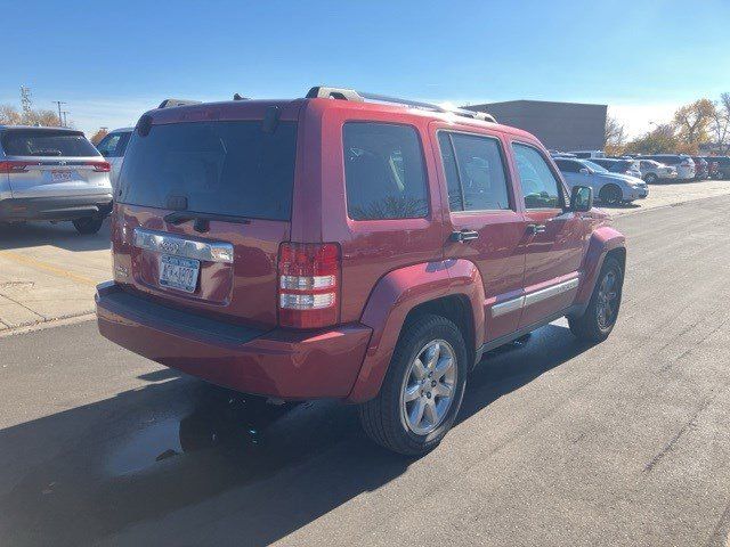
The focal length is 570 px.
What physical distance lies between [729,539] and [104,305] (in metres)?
3.61

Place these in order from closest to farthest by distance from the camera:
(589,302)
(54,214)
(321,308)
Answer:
(321,308)
(589,302)
(54,214)

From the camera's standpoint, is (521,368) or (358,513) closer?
(358,513)

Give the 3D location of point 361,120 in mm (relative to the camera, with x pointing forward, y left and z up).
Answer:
(3012, 21, 809)

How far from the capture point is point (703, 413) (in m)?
4.07

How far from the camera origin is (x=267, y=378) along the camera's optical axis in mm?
2730

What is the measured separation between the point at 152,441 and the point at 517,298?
103 inches

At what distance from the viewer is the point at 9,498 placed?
287 cm

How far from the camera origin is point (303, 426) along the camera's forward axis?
12.2 feet

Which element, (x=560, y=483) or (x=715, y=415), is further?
(x=715, y=415)

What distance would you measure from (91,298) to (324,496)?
4486 millimetres

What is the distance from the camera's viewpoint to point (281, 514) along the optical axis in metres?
2.82

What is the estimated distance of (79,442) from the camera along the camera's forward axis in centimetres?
342

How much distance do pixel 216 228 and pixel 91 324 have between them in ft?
11.0

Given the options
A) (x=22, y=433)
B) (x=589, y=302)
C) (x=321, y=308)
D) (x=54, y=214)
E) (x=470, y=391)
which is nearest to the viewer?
(x=321, y=308)

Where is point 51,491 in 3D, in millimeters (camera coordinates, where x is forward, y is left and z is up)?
(2939, 1612, -1124)

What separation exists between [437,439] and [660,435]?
4.94 feet

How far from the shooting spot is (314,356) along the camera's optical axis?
8.97 feet

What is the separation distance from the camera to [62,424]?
365 centimetres

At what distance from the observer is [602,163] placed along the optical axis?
26.1 m

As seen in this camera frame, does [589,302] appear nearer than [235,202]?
No

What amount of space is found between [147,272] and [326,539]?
1.82 m

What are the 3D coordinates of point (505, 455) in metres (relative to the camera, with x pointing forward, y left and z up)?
(3.43, -0.85, -1.09)
